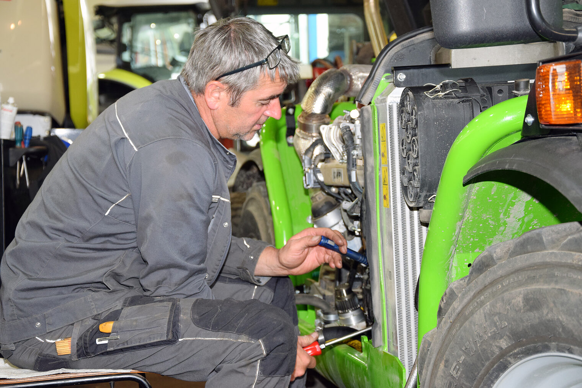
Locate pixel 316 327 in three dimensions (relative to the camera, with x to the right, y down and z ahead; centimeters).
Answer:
(12, 63, 253)

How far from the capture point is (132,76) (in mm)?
7270

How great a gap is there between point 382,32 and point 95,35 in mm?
5828

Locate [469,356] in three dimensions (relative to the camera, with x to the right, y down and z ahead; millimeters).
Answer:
(389, 354, 1166)

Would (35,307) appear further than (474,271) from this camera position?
Yes

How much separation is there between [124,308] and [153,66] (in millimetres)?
6317

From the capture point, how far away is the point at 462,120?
138 centimetres

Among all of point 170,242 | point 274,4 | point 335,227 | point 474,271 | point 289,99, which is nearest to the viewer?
point 474,271

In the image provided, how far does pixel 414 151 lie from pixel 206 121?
809 millimetres

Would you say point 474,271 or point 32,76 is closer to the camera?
point 474,271

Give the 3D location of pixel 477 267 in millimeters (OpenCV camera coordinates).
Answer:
(420, 164, 1204)

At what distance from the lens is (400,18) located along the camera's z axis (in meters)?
2.74

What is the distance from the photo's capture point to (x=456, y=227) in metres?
1.30

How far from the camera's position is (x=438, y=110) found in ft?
4.50

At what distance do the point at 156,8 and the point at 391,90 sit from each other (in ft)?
20.9

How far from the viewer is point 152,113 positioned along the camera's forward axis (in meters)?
1.70

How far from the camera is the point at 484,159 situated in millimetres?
1146

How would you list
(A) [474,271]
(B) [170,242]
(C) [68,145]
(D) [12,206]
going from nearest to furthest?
(A) [474,271]
(B) [170,242]
(D) [12,206]
(C) [68,145]

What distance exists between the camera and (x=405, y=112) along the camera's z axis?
4.83 feet

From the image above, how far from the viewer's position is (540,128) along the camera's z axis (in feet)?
3.36

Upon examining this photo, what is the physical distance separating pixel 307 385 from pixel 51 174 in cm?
175

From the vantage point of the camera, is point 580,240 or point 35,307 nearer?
point 580,240

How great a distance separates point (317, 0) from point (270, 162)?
4429mm
